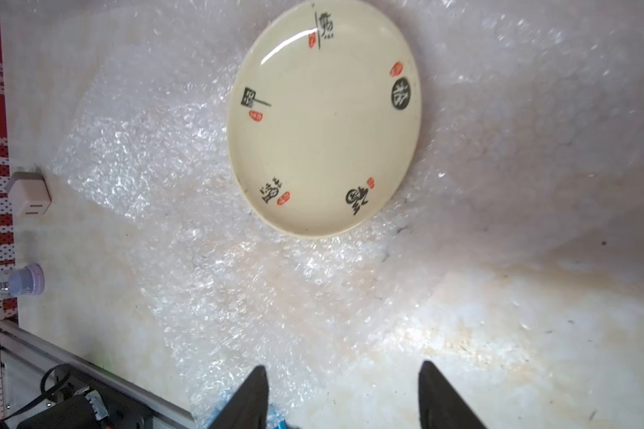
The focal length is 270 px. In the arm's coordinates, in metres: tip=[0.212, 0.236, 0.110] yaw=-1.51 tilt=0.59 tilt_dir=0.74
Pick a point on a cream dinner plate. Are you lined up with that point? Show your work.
Cream dinner plate: at (324, 109)
Going straight down, the gripper lands at: (397, 306)
Offset right in the image ~ -0.055 m
Offset up in the image ~ 0.134 m
Image right, in the arm's axes = (cos(yaw), sin(yaw)) = (cos(-1.51), sin(-1.51)) = (0.061, -0.998)
Image up, in the arm's axes = (-sin(yaw), cos(yaw)) = (0.998, 0.061)
Move = offset right * image right + offset up * image up = -0.055 * (0.061, -0.998) + 0.134 * (0.998, 0.061) = (0.130, 0.063) m
New position = tip + move = (0.212, 0.236) + (0.130, 0.063) = (0.342, 0.299) m
Length of the move = sqrt(0.130**2 + 0.063**2) = 0.144 m
Lined up (within 0.02 m)? 0.144 >= 0.02, so no
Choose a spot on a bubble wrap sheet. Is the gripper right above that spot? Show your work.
Bubble wrap sheet: at (567, 80)
Going straight down, the gripper lands at: (397, 306)
Offset right in the image ~ 0.093 m
Offset up in the image ~ 0.129 m
Image right, in the arm's axes = (cos(yaw), sin(yaw)) = (cos(-1.51), sin(-1.51)) = (0.061, -0.998)
Image up, in the arm's axes = (-sin(yaw), cos(yaw)) = (0.998, 0.061)
Move = offset right * image right + offset up * image up = 0.093 * (0.061, -0.998) + 0.129 * (0.998, 0.061) = (0.134, -0.085) m
New position = tip + move = (0.212, 0.236) + (0.134, -0.085) = (0.346, 0.151) m
Length of the move = sqrt(0.134**2 + (-0.085)**2) = 0.159 m
Lined up (within 0.02 m)? 0.159 >= 0.02, so no
